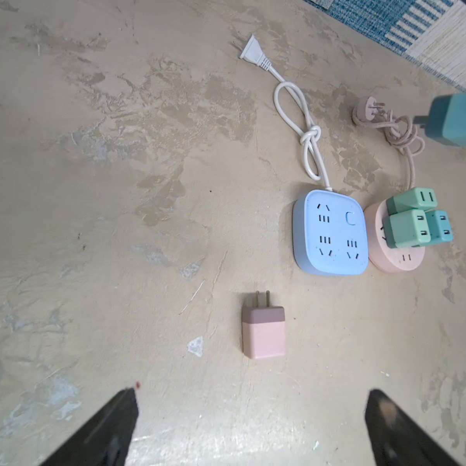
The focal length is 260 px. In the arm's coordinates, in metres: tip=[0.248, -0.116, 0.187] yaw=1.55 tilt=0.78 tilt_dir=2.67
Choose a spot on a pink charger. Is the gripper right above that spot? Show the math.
Pink charger: at (264, 333)
Going straight down, the gripper lands at: (175, 320)
Gap right in the picture ≈ 0.083 m
Gap up in the picture ≈ -0.012 m
Picture right, in the arm's axes = (cos(yaw), sin(yaw)) = (cos(1.55), sin(1.55)) = (0.021, 1.000)
Picture up, in the arm's axes = (-sin(yaw), cos(yaw)) = (-1.000, 0.021)
Move = gap right · picture right + gap up · picture up = 0.083 · (0.021, 1.000) + (-0.012) · (-1.000, 0.021) = (0.014, 0.083) m
Target = tip + move = (0.248, -0.116) + (0.014, 0.083) = (0.262, -0.033) m
Distance to move = √(0.014² + 0.083²) = 0.084 m
Lined up (within 0.02 m)? 0.084 ≥ 0.02, so no
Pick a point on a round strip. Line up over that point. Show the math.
Round strip: at (398, 260)
Going straight down, the gripper lands at: (175, 320)
Gap right in the picture ≈ 0.291 m
Gap up in the picture ≈ 0.062 m
Picture right, in the arm's axes = (cos(yaw), sin(yaw)) = (cos(1.55), sin(1.55)) = (0.021, 1.000)
Picture up, in the arm's axes = (-sin(yaw), cos(yaw)) = (-1.000, 0.021)
Move = gap right · picture right + gap up · picture up = 0.291 · (0.021, 1.000) + 0.062 · (-1.000, 0.021) = (-0.056, 0.292) m
Target = tip + move = (0.248, -0.116) + (-0.056, 0.292) = (0.192, 0.176) m
Distance to move = √((-0.056)² + 0.292²) = 0.297 m
Lined up before the move (within 0.02 m)? 0.297 ≥ 0.02, so no
